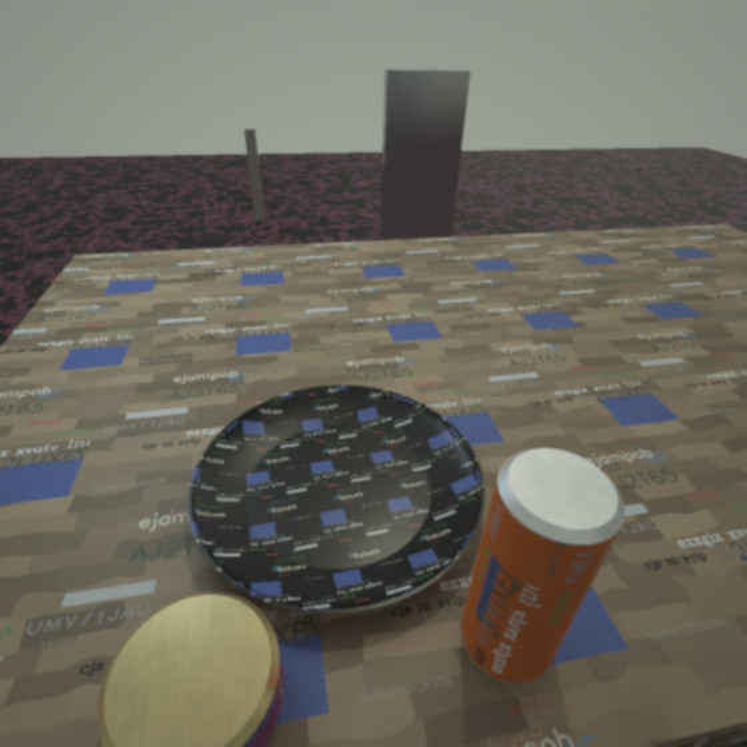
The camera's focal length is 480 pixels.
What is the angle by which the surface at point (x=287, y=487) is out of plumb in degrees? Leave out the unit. 90
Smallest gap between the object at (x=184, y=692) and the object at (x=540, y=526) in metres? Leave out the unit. 0.103
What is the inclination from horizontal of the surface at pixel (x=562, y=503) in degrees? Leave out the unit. 0
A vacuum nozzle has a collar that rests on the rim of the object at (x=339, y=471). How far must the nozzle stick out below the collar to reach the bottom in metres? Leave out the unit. 0.016
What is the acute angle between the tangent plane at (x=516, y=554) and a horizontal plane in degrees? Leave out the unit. 90
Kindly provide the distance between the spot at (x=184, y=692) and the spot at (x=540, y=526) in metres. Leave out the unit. 0.183
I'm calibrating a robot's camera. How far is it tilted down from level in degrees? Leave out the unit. 36
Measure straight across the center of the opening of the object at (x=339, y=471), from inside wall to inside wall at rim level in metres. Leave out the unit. 0.214
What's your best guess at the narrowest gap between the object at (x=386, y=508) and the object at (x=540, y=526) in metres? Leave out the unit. 0.018
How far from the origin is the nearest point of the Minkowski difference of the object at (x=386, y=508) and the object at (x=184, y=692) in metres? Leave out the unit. 0.008
